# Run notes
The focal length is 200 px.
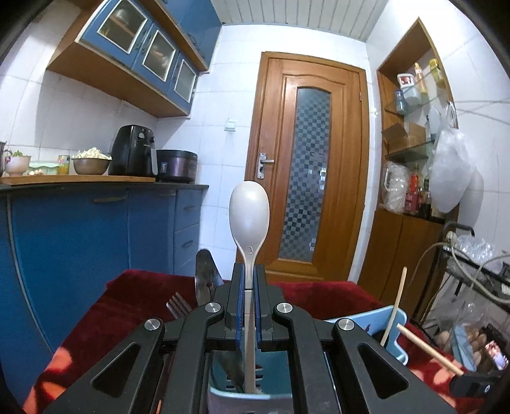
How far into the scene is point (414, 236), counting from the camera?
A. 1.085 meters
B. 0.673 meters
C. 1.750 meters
B.
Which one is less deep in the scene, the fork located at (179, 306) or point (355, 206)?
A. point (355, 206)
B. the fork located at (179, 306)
B.
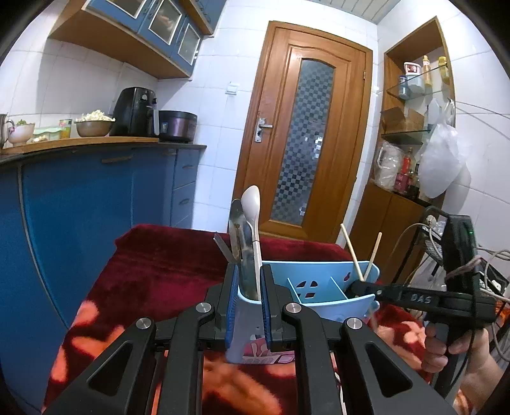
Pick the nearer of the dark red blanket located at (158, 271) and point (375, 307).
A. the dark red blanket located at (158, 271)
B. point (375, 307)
B.
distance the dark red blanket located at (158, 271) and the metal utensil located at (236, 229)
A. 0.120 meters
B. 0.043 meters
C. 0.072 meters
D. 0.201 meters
D.
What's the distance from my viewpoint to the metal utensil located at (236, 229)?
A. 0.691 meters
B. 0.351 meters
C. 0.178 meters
C.
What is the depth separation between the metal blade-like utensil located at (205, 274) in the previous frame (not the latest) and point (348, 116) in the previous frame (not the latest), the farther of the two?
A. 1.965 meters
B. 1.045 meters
B.
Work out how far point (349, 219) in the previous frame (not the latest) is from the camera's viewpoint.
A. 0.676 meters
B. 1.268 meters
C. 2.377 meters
B.
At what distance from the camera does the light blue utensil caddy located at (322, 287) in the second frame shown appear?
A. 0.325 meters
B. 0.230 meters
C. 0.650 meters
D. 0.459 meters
B.
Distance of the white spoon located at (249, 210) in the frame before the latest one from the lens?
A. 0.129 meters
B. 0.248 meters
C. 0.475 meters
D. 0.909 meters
A.
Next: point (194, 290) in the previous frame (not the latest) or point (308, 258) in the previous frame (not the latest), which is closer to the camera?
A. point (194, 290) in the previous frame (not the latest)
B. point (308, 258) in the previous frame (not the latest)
A.
